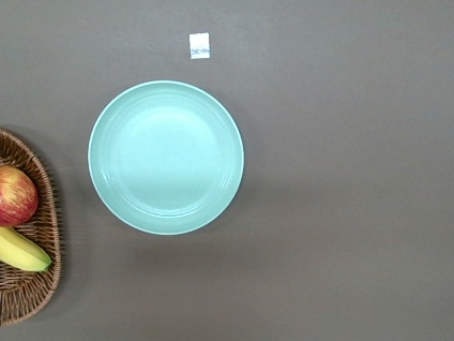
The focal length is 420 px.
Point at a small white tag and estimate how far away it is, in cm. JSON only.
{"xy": [198, 41], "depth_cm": 51.7}
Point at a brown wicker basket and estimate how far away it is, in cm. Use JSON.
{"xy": [18, 294], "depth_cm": 58.0}
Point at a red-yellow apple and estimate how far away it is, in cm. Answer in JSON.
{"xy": [3, 194], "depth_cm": 48.3}
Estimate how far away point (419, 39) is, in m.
0.515
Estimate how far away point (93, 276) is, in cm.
59.0
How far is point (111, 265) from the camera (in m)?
0.586
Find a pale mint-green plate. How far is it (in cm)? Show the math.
Location: (165, 146)
Endpoints: (89, 157), (243, 157)
Apparent size = 243 − 89 = 154 px
Physical size ≈ 19.6 cm
Depth = focal length × physical size ÷ apparent size = 420 × 19.6 ÷ 154 = 53.5 cm
